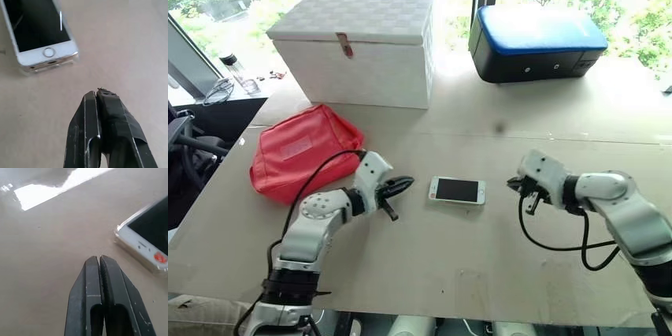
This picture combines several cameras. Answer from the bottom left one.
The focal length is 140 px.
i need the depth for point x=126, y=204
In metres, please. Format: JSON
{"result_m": 0.161}
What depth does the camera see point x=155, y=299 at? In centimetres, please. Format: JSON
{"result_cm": 10.3}
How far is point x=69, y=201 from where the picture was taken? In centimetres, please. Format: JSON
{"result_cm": 16.4}
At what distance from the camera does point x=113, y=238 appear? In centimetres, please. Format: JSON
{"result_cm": 13.3}
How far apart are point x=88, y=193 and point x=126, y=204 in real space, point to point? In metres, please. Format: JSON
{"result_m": 0.049}
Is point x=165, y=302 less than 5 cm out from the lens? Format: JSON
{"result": false}
